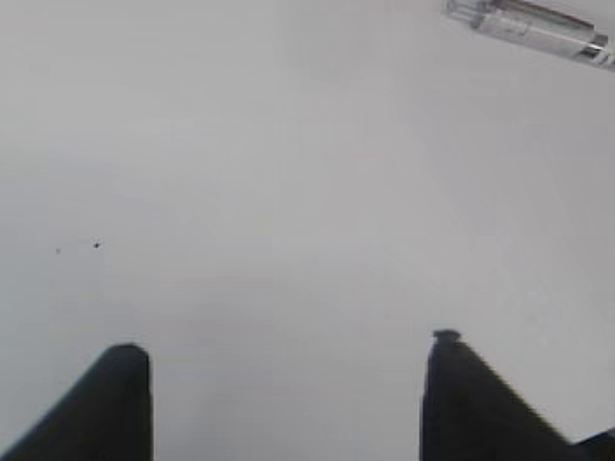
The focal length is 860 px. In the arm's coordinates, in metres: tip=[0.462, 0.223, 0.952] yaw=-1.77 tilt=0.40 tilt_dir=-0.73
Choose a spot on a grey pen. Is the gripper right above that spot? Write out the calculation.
Grey pen: pixel (511, 20)
Going straight down, the gripper lands at: (168, 257)
Error right in the picture ≈ 0.125 m
Error up in the picture ≈ 0.087 m
Picture right, in the arm's axes = (cos(yaw), sin(yaw)) = (cos(-1.77), sin(-1.77)) = (-0.198, -0.980)
Picture up, in the arm's axes = (-sin(yaw), cos(yaw)) = (0.980, -0.198)
Move = error right × picture right + error up × picture up = 0.125 × (-0.198, -0.980) + 0.087 × (0.980, -0.198) = (0.061, -0.140) m
Target = tip + move = (0.462, 0.223) + (0.061, -0.140) = (0.523, 0.083) m
Distance to move = √(0.061² + (-0.140)²) = 0.153 m
Lined up (within 0.02 m)? 0.153 ≥ 0.02, so no
